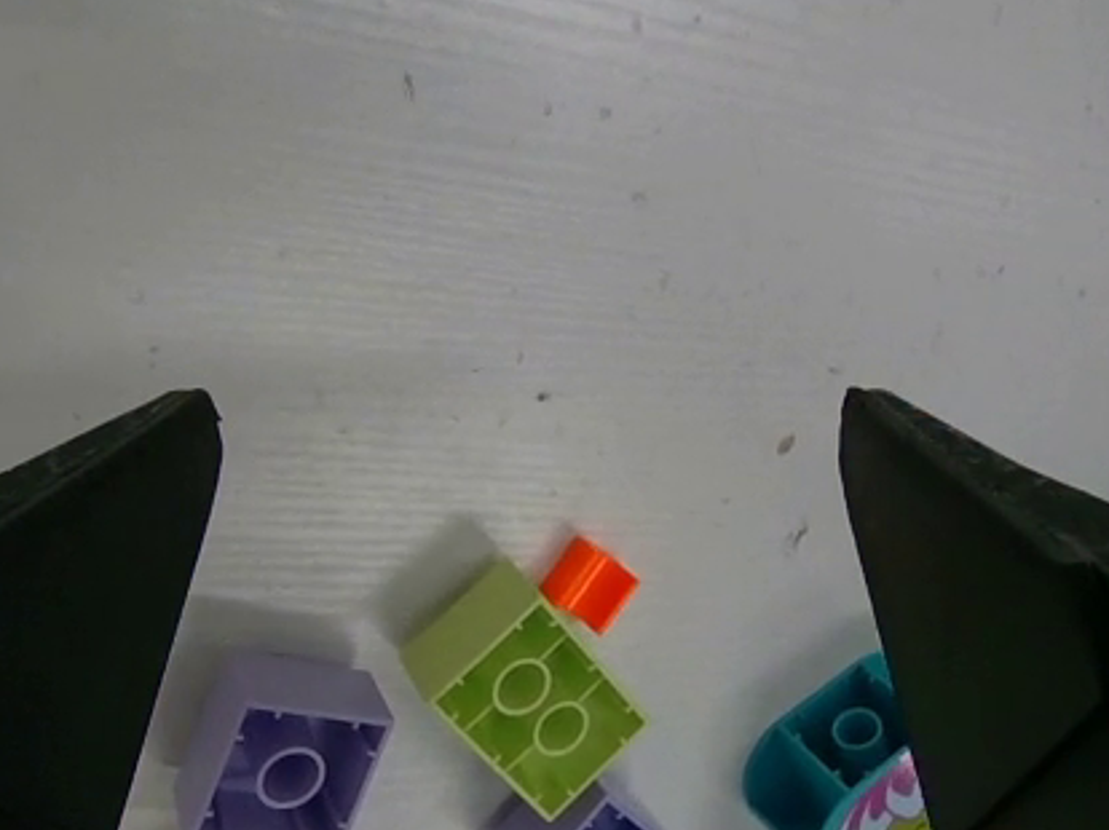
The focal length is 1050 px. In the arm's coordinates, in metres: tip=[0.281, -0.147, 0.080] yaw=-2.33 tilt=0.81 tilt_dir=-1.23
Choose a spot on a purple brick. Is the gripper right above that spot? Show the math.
Purple brick: at (282, 753)
Going straight down, the gripper lands at: (385, 321)
Gap right in the picture ~ -0.028 m
Gap up in the picture ~ -0.078 m
Picture right, in the arm's axes = (cos(yaw), sin(yaw)) = (cos(-2.33), sin(-2.33)) = (-0.688, -0.725)
Picture up, in the arm's axes = (-sin(yaw), cos(yaw)) = (0.725, -0.688)
Move = gap right * picture right + gap up * picture up = -0.028 * (-0.688, -0.725) + (-0.078) * (0.725, -0.688) = (-0.037, 0.074) m
Target = tip + move = (0.281, -0.147) + (-0.037, 0.074) = (0.244, -0.073) m
Distance to move = sqrt((-0.037)**2 + 0.074**2) = 0.083 m
Lined up (within 0.02 m)? 0.083 >= 0.02, so no
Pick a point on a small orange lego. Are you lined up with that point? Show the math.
Small orange lego: at (587, 585)
Going straight down, the gripper lands at: (385, 321)
Gap right in the picture ~ 0.045 m
Gap up in the picture ~ -0.066 m
Picture right, in the arm's axes = (cos(yaw), sin(yaw)) = (cos(-2.33), sin(-2.33)) = (-0.688, -0.725)
Picture up, in the arm's axes = (-sin(yaw), cos(yaw)) = (0.725, -0.688)
Move = gap right * picture right + gap up * picture up = 0.045 * (-0.688, -0.725) + (-0.066) * (0.725, -0.688) = (-0.079, 0.013) m
Target = tip + move = (0.281, -0.147) + (-0.079, 0.013) = (0.202, -0.134) m
Distance to move = sqrt((-0.079)**2 + 0.013**2) = 0.080 m
Lined up (within 0.02 m)? 0.080 >= 0.02, so no
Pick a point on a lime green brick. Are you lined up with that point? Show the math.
Lime green brick: at (496, 665)
Going straight down, the gripper lands at: (385, 321)
Gap right in the picture ~ 0.017 m
Gap up in the picture ~ -0.071 m
Picture right, in the arm's axes = (cos(yaw), sin(yaw)) = (cos(-2.33), sin(-2.33)) = (-0.688, -0.725)
Picture up, in the arm's axes = (-sin(yaw), cos(yaw)) = (0.725, -0.688)
Move = gap right * picture right + gap up * picture up = 0.017 * (-0.688, -0.725) + (-0.071) * (0.725, -0.688) = (-0.063, 0.037) m
Target = tip + move = (0.281, -0.147) + (-0.063, 0.037) = (0.218, -0.110) m
Distance to move = sqrt((-0.063)**2 + 0.037**2) = 0.073 m
Lined up (within 0.02 m)? 0.073 >= 0.02, so no
